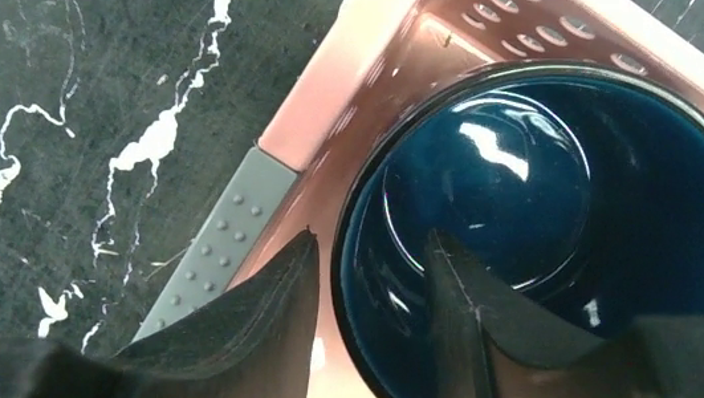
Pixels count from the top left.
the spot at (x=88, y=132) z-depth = 7.8 inches
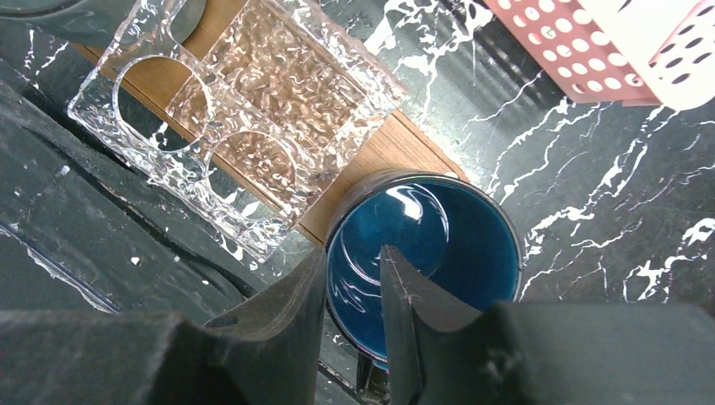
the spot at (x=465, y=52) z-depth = 9.9 inches
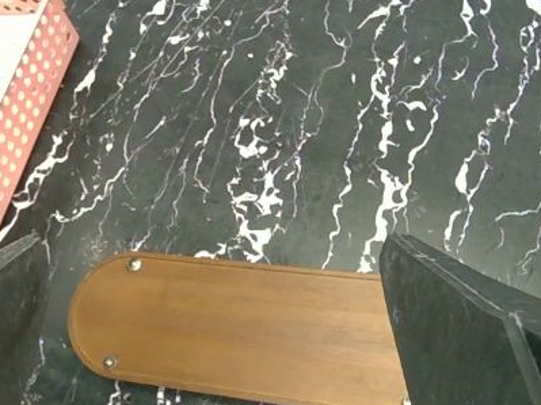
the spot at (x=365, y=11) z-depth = 22.4 inches
